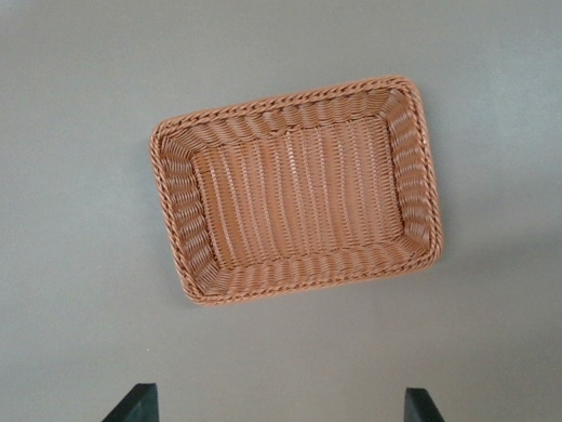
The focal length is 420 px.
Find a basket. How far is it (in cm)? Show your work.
Pixel: (300, 190)
Opposite edges: (166, 218), (432, 167)
Size in pixels = √((432 - 166)² + (218 - 167)²) = 271 px
Real size ≈ 34.3 cm
Depth = focal length × real size / size in pixels = 420 × 34.3 / 271 = 53.2 cm
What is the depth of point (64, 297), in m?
0.62
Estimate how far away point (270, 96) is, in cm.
56.8
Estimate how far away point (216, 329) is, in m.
0.62
